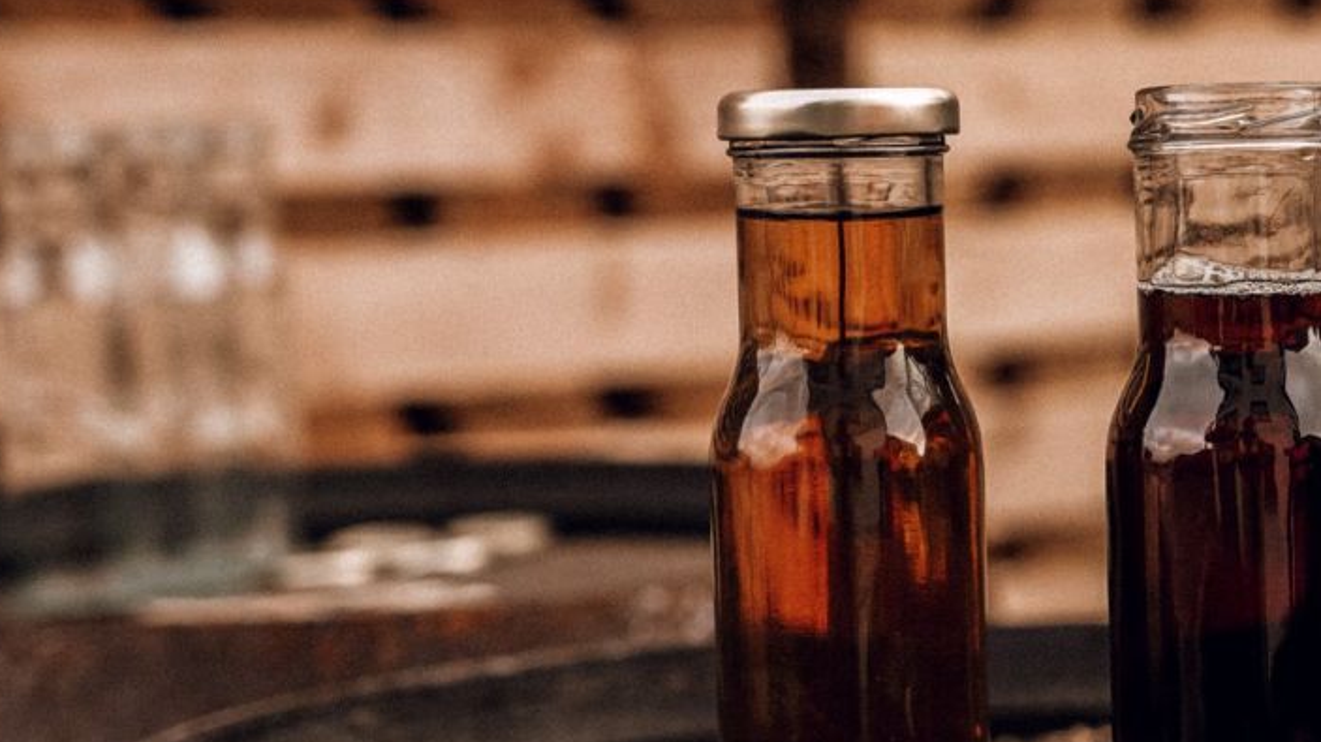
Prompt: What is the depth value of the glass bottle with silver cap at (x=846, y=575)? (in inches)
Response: 35.3 inches.

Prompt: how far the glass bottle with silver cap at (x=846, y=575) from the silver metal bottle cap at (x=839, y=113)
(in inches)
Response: 4.2 inches.

